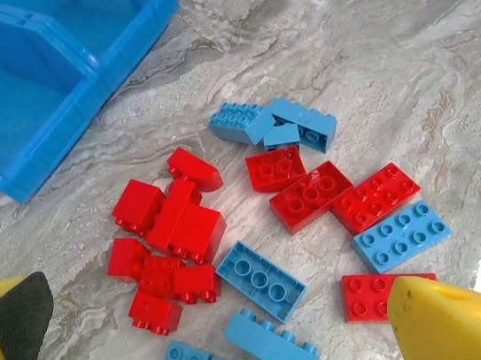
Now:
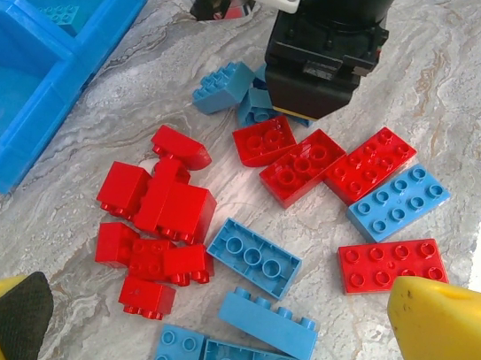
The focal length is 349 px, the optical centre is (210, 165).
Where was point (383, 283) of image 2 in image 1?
[384, 313]
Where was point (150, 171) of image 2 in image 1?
[163, 190]
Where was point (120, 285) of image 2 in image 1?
[129, 299]
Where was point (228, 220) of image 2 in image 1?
[238, 243]
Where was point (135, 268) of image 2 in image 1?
[145, 284]
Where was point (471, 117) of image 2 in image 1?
[474, 157]
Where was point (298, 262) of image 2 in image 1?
[303, 288]
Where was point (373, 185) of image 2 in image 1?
[378, 218]
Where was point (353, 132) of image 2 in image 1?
[361, 165]
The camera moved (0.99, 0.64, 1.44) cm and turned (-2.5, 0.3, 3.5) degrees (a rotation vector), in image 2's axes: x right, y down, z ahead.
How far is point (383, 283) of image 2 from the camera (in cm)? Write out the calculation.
Match in image 1: (384, 313)
Lens distortion: small
Corrected for the turn = (384, 313) rotated by (2.5, -0.3, -3.5) degrees = (387, 284)
Disparity in x = 387 - 383 = 4 px, too small to triangulate
Estimated depth ~ 22.8 cm
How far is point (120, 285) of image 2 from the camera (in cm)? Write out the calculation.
Match in image 1: (129, 299)
Lens distortion: small
Corrected for the turn = (129, 299) rotated by (2.5, -0.3, -3.5) degrees = (136, 287)
Disparity in x = 136 - 120 = 16 px
Pixels from centre = 136 - 210 = -74 px
Depth = (focal length * move right - pixels from centre * move ahead) / disparity = (349 * 0.99 - (-74) * 1.44) / 16 = (345.51 - (-106.56)) / 16 = 452.07 / 16 = 28.3 cm
